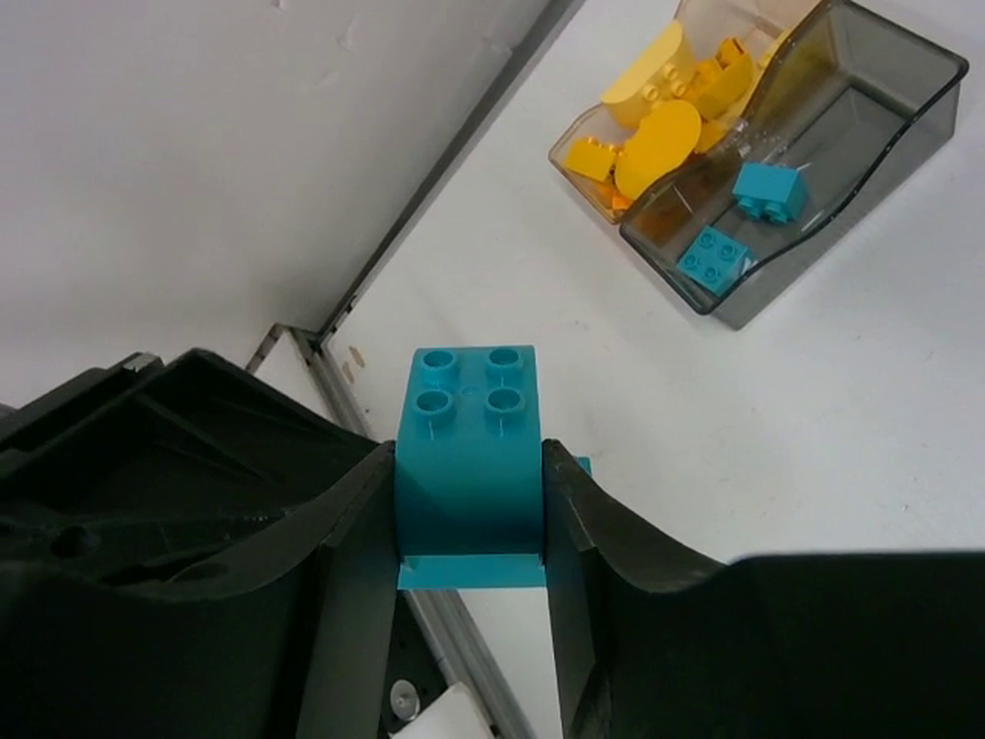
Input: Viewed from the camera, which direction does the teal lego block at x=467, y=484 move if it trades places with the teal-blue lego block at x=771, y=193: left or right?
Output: Right
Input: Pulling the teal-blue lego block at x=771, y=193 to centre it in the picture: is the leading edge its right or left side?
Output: Left
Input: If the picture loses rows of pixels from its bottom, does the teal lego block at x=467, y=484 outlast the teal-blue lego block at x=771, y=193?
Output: No
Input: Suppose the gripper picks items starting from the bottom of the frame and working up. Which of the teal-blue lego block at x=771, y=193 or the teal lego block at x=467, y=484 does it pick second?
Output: The teal-blue lego block
